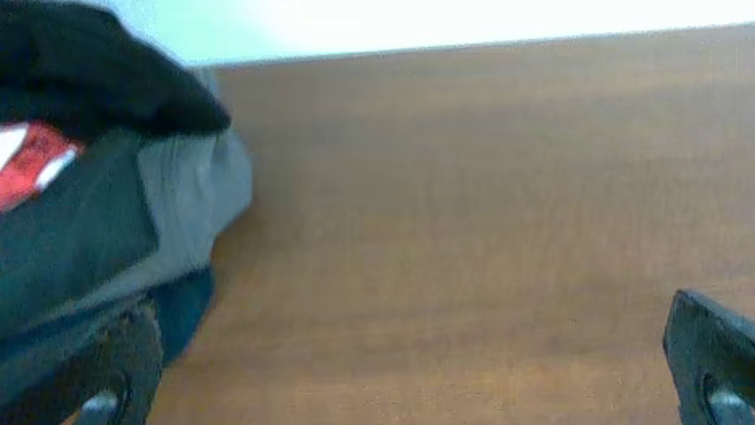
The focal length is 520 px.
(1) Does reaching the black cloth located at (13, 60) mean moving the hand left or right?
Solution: Left
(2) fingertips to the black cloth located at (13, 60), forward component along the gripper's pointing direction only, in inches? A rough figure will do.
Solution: 8 in
